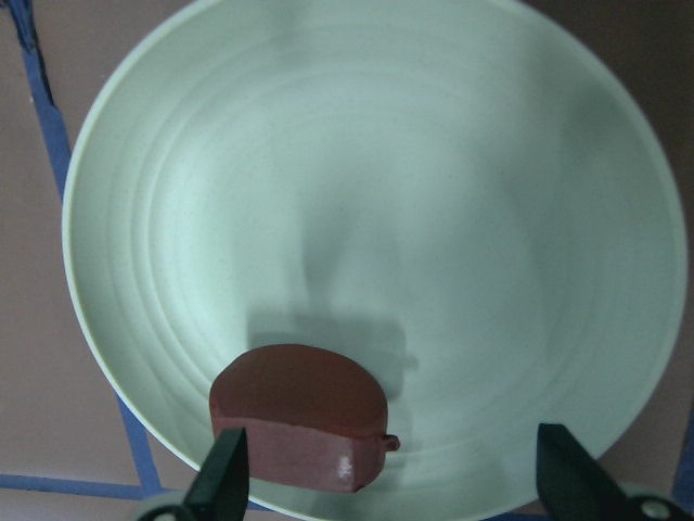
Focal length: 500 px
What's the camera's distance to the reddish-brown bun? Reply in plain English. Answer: It's roughly 6.2 inches from the lens.
